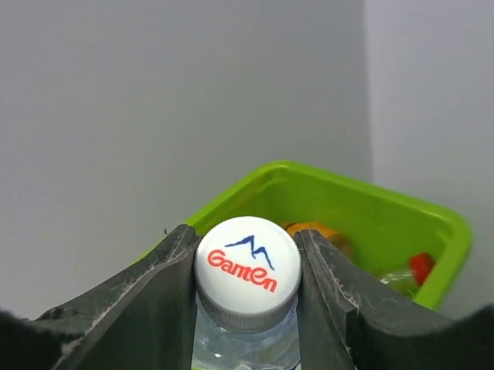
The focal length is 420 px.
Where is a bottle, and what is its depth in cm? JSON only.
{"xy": [247, 256], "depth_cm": 11.8}
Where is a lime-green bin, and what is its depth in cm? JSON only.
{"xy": [394, 225], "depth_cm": 50.3}
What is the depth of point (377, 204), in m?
0.508
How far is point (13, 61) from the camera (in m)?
0.507
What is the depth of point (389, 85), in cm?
68.9
